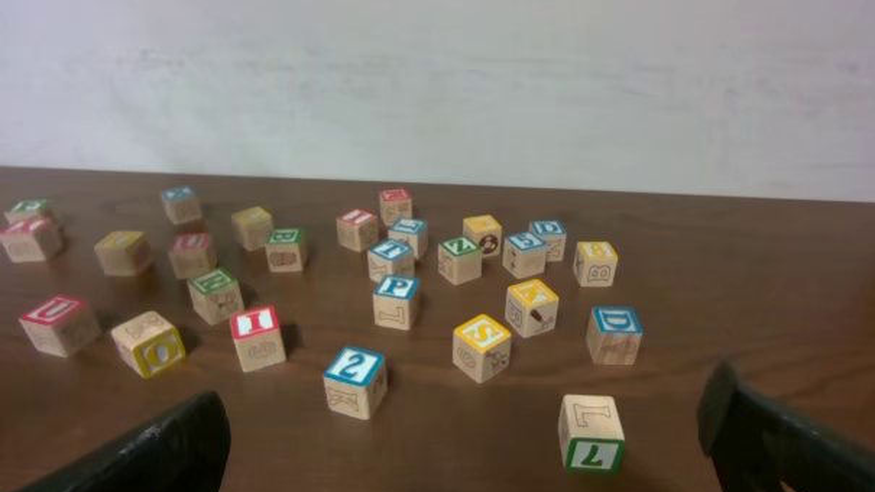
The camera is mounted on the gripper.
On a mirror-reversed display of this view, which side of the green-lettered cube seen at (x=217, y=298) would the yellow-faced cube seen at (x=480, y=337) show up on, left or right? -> left
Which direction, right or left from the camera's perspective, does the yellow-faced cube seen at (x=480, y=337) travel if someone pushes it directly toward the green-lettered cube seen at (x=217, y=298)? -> left
